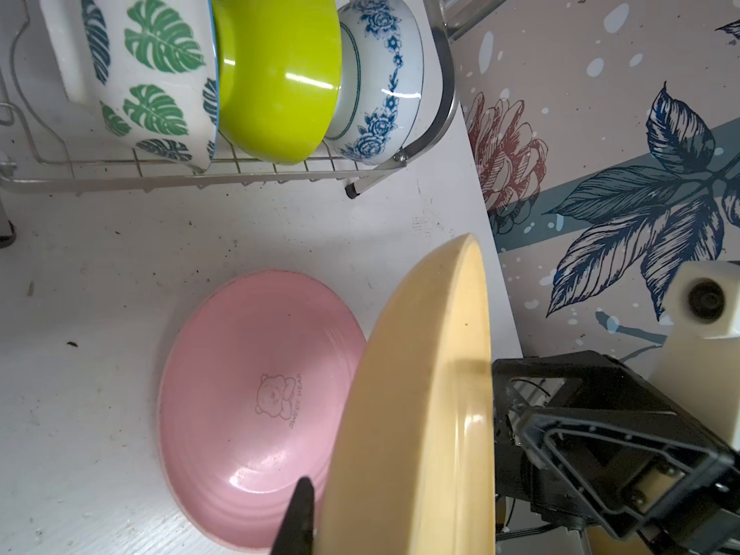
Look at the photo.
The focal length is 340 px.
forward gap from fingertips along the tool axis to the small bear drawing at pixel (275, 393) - 16.6 cm
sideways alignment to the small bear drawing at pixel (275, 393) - left: 4.9 cm
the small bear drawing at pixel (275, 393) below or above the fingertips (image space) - above
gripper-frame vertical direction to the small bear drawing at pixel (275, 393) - down
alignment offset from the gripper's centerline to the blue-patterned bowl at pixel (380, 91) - right: 3.5 cm / up: 10.0 cm
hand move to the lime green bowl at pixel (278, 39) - left: 2.8 cm / up: 12.1 cm / forward: 16.2 cm
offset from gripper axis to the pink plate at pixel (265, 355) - left: 5.7 cm / down: 8.4 cm
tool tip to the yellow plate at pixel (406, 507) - 4.4 cm
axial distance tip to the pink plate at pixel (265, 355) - 17.6 cm
